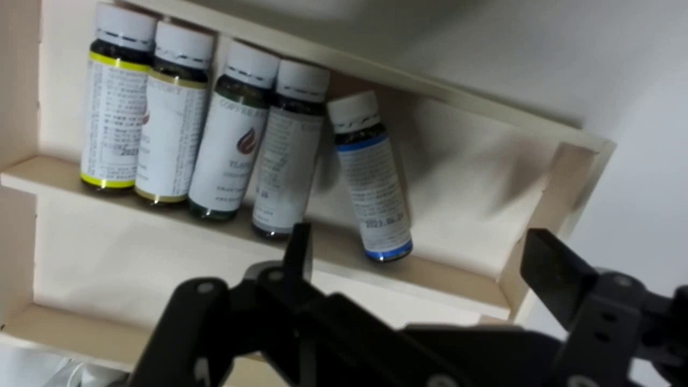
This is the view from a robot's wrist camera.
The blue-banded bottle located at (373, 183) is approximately 2.5 cm in width.
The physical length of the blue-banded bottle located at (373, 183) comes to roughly 7.6 cm.
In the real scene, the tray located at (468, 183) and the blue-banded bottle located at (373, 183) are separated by 5.3 cm, point to point.
